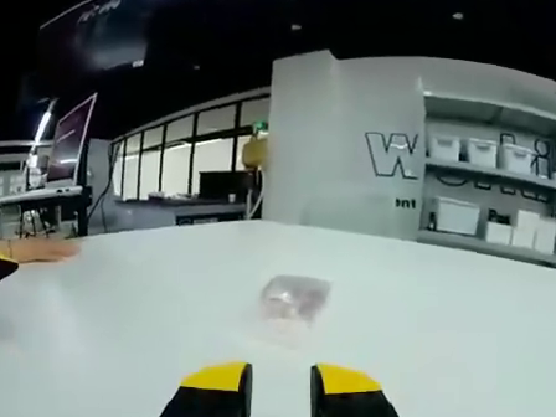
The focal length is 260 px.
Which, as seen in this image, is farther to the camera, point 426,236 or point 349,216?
point 349,216

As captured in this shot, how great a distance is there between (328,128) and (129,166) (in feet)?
14.904

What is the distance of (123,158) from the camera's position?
5.547m

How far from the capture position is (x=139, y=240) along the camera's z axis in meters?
0.580

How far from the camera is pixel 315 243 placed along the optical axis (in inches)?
26.81

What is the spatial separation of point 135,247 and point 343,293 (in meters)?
0.432

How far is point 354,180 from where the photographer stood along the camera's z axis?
3.598 meters

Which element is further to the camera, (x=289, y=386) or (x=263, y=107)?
(x=263, y=107)

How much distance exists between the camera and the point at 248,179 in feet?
12.180

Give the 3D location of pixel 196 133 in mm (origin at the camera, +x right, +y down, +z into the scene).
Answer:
(-1549, -1487, 4788)

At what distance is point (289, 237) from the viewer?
29.35 inches

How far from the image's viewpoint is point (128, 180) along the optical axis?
5.450 m

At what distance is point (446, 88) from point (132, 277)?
4.045 m

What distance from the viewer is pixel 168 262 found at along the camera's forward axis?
41.3 cm

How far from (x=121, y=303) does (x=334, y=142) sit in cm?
376.7

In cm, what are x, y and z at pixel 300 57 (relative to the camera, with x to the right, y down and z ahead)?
(38.7, -254.9, 388.3)

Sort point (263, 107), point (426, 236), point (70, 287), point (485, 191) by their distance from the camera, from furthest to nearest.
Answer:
point (263, 107)
point (485, 191)
point (426, 236)
point (70, 287)

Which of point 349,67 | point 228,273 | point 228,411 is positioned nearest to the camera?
point 228,411

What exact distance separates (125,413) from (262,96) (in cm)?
470.0

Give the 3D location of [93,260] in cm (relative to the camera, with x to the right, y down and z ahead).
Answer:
(-33.1, 8.1, 38.0)

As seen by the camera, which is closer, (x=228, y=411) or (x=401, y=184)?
(x=228, y=411)

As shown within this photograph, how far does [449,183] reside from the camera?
2974 mm

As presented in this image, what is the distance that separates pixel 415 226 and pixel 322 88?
2.439 meters
